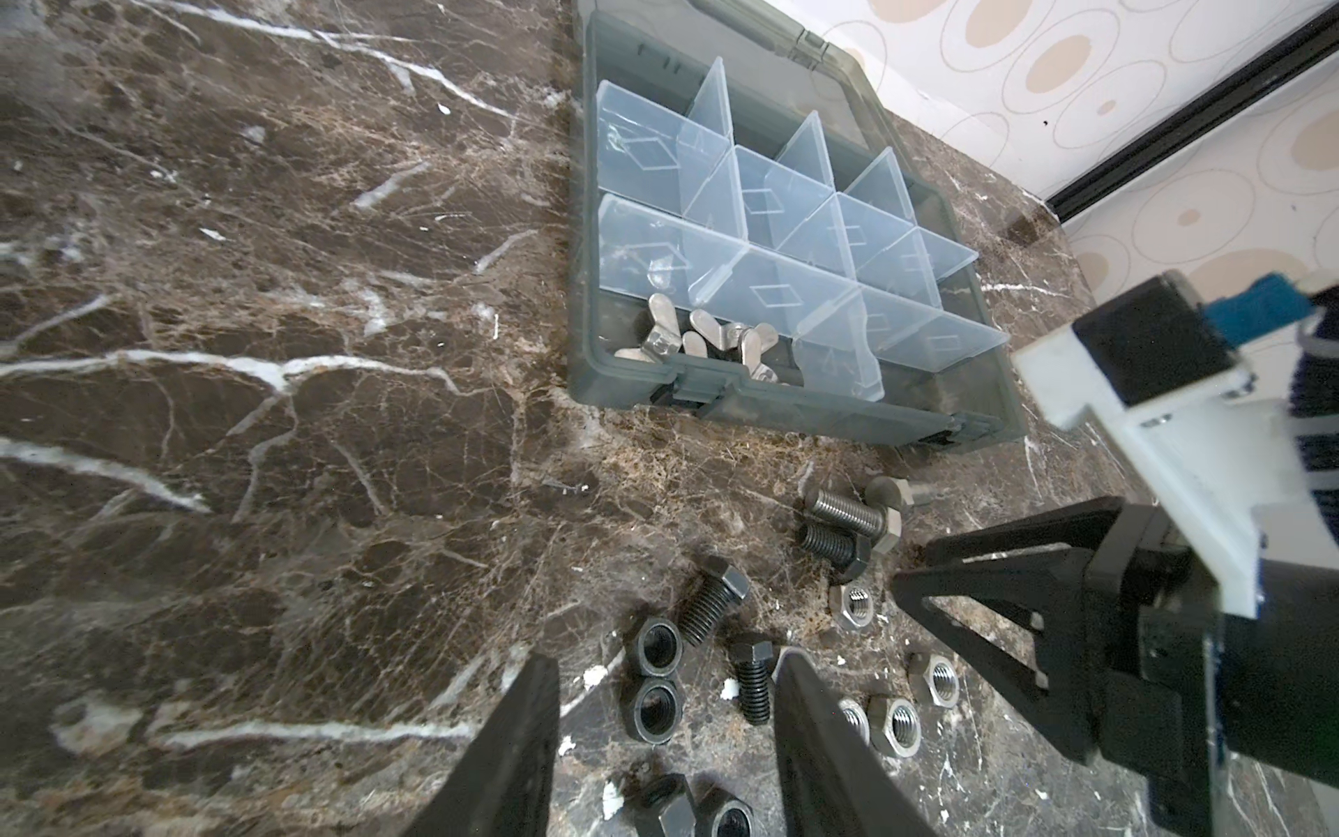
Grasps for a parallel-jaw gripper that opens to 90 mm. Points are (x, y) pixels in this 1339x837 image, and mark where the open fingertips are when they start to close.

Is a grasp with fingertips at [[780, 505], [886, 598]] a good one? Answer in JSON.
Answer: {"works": true}

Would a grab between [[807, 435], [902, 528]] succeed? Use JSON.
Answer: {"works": false, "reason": "slips"}

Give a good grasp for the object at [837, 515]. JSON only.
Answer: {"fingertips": [[783, 490], [890, 578]]}

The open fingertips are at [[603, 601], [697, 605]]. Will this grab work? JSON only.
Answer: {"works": false, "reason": "slips"}

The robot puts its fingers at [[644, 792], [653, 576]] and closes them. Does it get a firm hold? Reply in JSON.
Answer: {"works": false, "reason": "blocked"}

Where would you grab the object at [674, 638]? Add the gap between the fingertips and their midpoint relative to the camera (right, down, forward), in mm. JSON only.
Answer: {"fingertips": [[597, 676], [697, 676]], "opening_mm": 44, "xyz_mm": [-6, 98, 190]}

